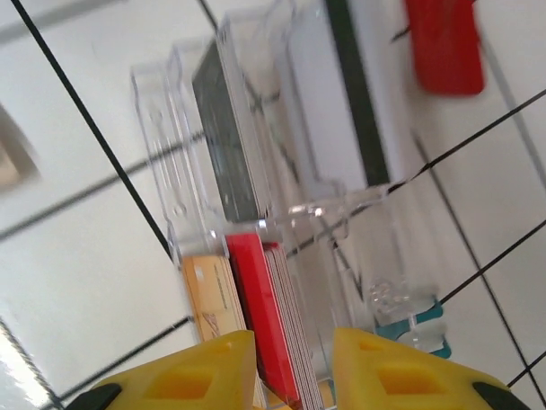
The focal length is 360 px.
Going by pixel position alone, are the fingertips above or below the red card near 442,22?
In the photo, the fingertips are below the red card near 442,22.

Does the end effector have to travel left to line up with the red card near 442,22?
no

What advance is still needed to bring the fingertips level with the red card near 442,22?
I'd say 24 centimeters.

